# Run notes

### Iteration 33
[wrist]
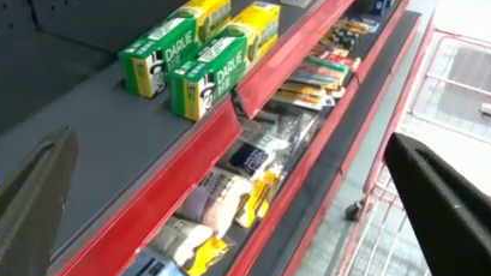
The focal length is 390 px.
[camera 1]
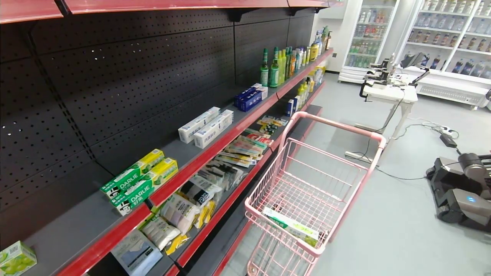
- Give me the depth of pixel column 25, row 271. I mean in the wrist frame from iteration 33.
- about 0.084m
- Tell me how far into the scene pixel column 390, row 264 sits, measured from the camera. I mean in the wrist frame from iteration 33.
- about 1.343m

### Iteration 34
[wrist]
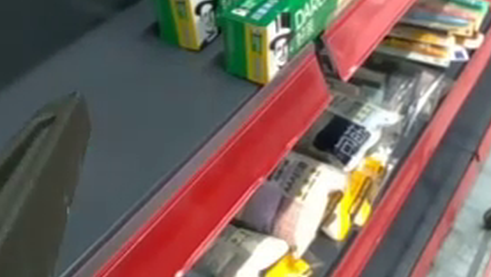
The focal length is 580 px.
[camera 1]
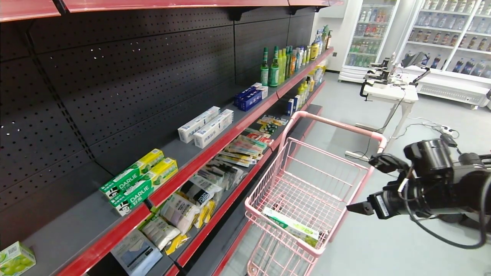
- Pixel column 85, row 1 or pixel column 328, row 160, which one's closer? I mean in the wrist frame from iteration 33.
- pixel column 85, row 1
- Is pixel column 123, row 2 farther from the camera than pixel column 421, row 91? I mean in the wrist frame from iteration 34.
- no
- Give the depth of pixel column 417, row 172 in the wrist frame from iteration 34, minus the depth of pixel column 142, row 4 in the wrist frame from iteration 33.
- 0.328m
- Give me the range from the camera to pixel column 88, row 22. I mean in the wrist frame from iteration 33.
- about 0.536m
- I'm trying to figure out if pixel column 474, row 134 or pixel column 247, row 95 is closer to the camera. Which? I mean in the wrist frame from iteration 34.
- pixel column 247, row 95
